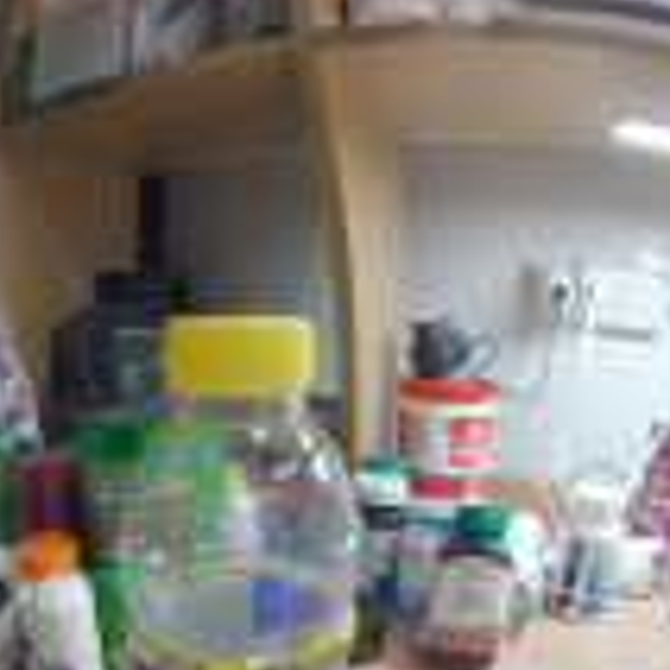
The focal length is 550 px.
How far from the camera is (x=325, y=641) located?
129 mm

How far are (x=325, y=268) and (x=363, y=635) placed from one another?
0.509 metres

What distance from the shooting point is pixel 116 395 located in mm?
496

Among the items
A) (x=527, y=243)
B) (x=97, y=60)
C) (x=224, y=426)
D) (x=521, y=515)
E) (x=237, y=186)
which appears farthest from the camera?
(x=237, y=186)

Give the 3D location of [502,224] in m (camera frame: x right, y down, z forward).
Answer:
(0.226, -0.158, 0.713)

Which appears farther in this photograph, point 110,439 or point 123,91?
point 123,91

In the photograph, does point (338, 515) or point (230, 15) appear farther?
point (230, 15)

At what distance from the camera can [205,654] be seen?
0.117 metres

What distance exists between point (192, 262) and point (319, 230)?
201 mm

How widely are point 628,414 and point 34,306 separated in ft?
2.490

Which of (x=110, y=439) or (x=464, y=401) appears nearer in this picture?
(x=110, y=439)

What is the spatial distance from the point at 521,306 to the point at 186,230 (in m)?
0.494

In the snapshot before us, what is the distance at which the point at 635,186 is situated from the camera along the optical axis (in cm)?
65.1

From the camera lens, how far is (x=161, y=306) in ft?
1.812

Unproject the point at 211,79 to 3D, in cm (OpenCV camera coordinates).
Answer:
(-10.0, -24.3, 46.2)

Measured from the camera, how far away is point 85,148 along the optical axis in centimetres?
61.4

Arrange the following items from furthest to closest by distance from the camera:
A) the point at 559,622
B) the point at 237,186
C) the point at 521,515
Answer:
1. the point at 237,186
2. the point at 521,515
3. the point at 559,622

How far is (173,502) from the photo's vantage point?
125 millimetres

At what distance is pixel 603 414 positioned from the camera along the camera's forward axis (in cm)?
67.3

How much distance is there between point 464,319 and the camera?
732mm

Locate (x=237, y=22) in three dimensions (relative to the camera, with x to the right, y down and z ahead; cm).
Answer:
(-7.9, -31.9, 47.6)

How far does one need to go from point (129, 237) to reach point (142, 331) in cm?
30.2

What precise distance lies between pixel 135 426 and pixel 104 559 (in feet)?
0.309
